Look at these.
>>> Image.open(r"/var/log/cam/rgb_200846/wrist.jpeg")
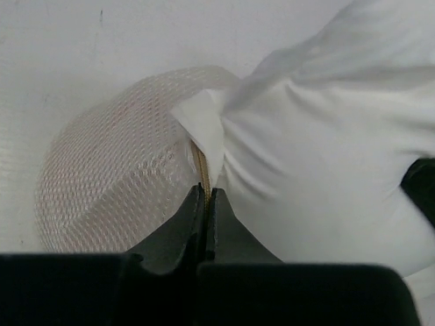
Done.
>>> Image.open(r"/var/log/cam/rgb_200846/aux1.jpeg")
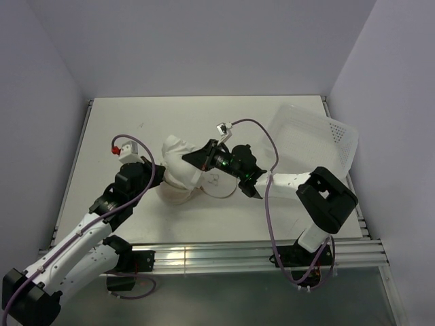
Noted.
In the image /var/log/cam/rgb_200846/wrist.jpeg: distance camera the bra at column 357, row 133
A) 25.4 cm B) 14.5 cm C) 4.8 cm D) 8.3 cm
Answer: B)
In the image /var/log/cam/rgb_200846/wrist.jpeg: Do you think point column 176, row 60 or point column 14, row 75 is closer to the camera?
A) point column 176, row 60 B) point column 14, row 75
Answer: B)
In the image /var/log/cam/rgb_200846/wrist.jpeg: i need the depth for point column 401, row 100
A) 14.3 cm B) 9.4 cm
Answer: A)
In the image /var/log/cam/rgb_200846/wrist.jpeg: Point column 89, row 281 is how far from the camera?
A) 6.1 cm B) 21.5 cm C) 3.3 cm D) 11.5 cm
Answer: C)
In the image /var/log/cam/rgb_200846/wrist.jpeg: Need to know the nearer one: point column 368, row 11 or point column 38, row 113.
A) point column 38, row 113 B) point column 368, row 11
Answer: B)
